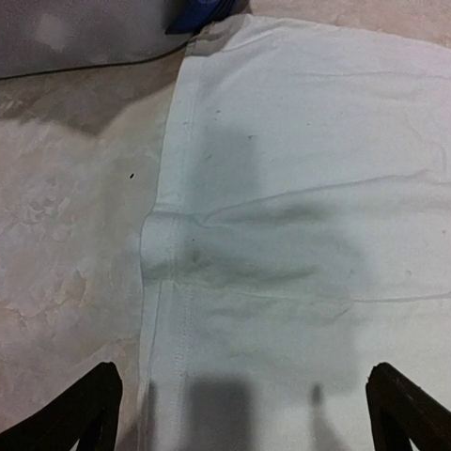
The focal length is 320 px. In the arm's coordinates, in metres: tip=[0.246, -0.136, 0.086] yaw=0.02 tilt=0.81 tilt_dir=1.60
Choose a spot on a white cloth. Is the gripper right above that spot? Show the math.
White cloth: at (346, 223)
Spot straight below the gripper: (245, 366)
Offset right in the picture: about 0.067 m
Offset up in the picture: about 0.088 m
Picture right, in the arm's axes = (cos(yaw), sin(yaw)) = (cos(0.02), sin(0.02)) = (1.000, 0.020)
Picture up, in the arm's axes = (-sin(yaw), cos(yaw)) = (-0.020, 1.000)
Move = offset right * picture right + offset up * picture up = 0.067 * (1.000, 0.020) + 0.088 * (-0.020, 1.000) = (0.065, 0.089) m
Goal = tip + move = (0.246, -0.136) + (0.065, 0.089) = (0.311, -0.047) m
Distance to move = sqrt(0.065^2 + 0.089^2) = 0.110 m
Lined up (within 0.02 m)? 0.110 >= 0.02, so no
